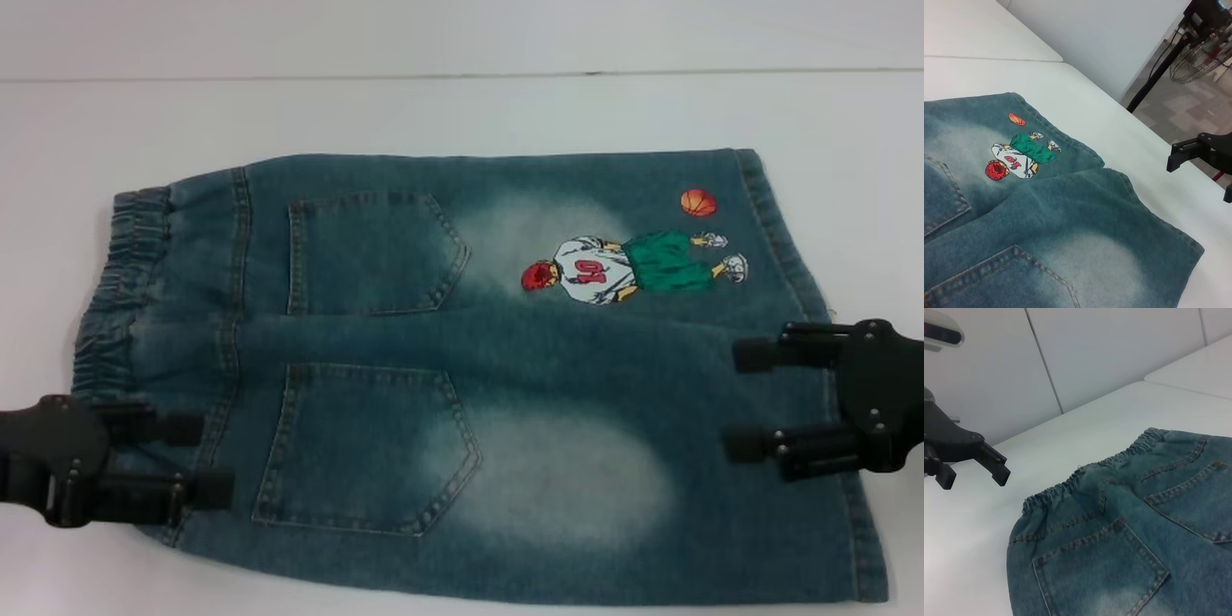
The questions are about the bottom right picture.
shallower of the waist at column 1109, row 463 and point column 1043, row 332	waist at column 1109, row 463
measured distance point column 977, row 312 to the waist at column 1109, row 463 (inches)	17.0
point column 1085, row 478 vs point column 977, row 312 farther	point column 977, row 312
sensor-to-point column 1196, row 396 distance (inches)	30.2
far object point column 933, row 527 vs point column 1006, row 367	point column 1006, row 367
